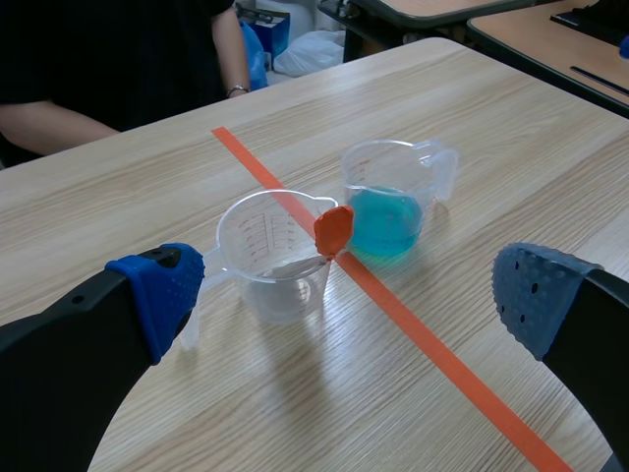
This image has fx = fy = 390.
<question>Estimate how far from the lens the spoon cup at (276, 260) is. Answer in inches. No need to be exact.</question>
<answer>Roughly 15 in.</answer>
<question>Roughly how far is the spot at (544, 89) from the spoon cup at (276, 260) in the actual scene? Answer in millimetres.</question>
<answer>It's about 580 mm.</answer>
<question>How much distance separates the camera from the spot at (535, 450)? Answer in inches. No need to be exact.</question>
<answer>Looks like 11 in.</answer>
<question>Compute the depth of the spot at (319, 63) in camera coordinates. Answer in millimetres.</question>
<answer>I'd estimate 2249 mm.</answer>
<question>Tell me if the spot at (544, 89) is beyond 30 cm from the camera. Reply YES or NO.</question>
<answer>YES.</answer>
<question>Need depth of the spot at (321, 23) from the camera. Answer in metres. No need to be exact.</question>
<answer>Estimated at 2.53 m.</answer>
